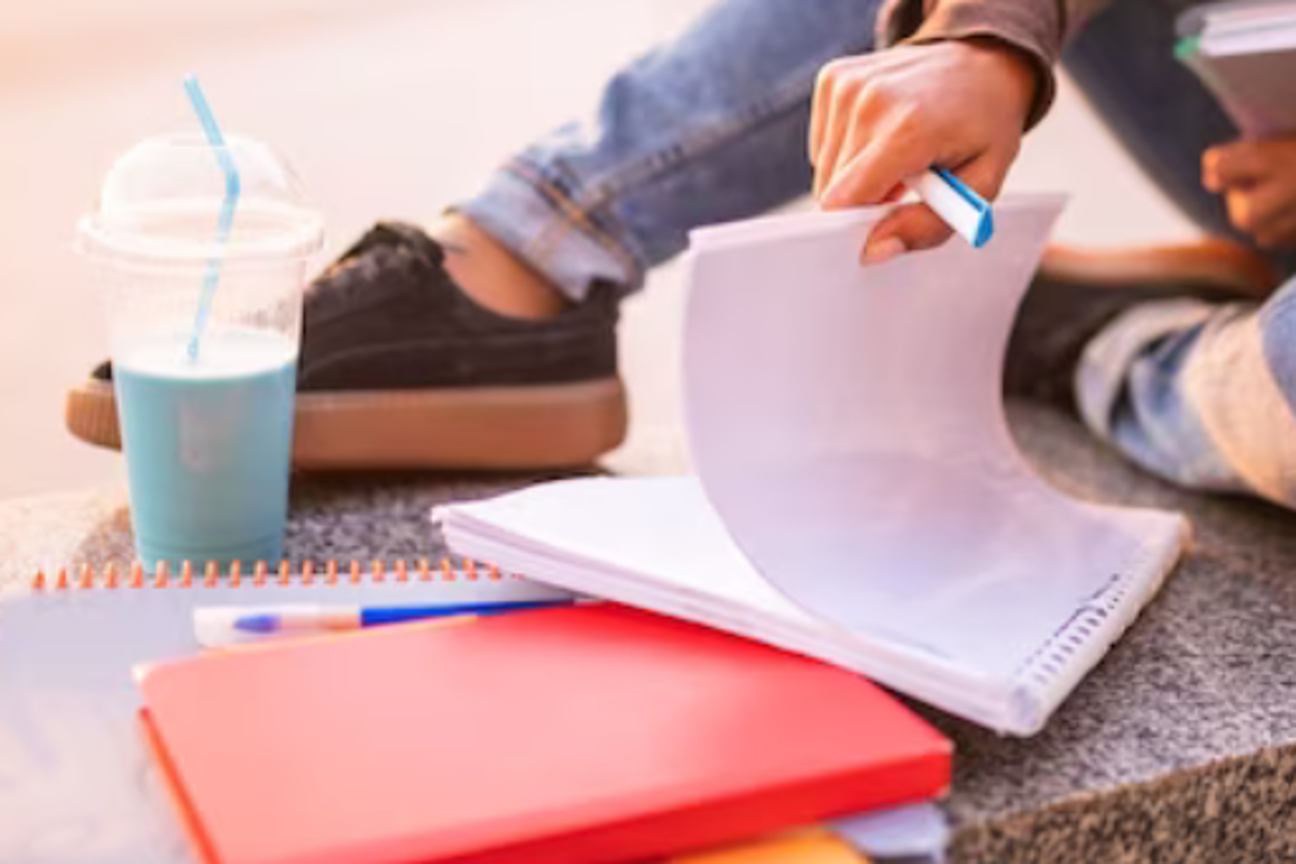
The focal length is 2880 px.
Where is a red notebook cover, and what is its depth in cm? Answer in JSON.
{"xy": [506, 756], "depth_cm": 92.8}
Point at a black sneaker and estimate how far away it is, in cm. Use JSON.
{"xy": [430, 370], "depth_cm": 125.9}
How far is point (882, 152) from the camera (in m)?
1.063
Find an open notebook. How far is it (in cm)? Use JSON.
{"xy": [857, 481], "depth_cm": 110.1}
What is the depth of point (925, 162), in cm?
107.8
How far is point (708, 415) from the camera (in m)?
1.013
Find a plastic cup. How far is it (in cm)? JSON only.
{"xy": [221, 375], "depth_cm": 112.1}
